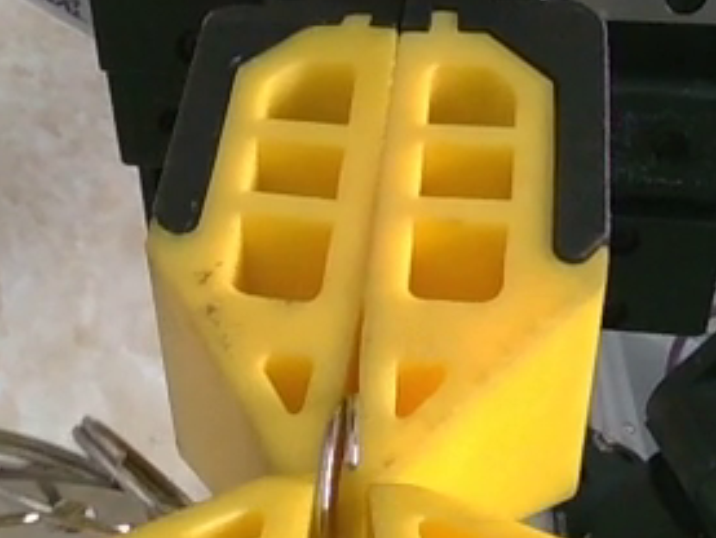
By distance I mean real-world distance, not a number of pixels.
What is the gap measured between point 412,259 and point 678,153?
0.068 m

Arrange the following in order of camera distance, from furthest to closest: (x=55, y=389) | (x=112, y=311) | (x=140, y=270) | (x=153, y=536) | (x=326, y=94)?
(x=140, y=270) > (x=112, y=311) > (x=55, y=389) > (x=326, y=94) > (x=153, y=536)

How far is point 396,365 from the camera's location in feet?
0.335

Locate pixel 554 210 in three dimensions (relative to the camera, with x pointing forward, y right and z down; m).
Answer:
(0.111, 0.021, -0.006)

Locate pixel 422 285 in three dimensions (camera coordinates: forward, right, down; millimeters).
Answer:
(114, 7, 2)

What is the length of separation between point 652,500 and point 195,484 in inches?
8.89

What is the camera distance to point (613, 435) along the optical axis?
25.52 inches

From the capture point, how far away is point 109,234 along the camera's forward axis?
1.700 ft

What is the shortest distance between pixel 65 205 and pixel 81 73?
0.127 meters

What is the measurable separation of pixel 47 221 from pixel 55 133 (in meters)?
0.074

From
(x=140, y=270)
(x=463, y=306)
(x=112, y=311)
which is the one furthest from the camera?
(x=140, y=270)

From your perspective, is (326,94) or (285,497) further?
(326,94)

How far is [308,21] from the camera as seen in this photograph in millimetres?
131

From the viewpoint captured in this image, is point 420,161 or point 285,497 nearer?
point 285,497

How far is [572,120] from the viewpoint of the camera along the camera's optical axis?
0.118 meters

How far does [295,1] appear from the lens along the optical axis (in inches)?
5.32

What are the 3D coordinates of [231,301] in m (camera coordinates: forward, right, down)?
(0.108, -0.013, 0.003)

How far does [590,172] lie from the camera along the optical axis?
11.3cm

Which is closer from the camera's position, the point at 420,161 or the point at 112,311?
the point at 420,161

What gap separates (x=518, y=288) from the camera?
0.106 metres

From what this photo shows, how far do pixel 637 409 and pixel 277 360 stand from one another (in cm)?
62.5

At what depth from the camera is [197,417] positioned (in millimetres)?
115

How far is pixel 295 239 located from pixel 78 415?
1.107 feet
